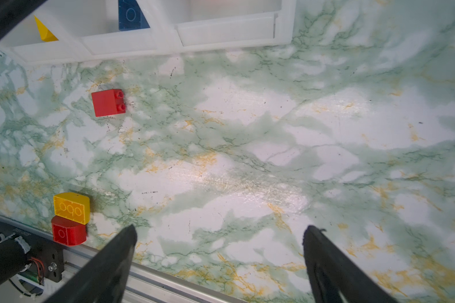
### Treated as a south-up map, would the yellow lego near (71, 204) lie to the south of the red lego brick near (109, 105)?
no

### Which way should the camera pan to bring the red lego brick near (109, 105) to the centre of the view, right or left?
left

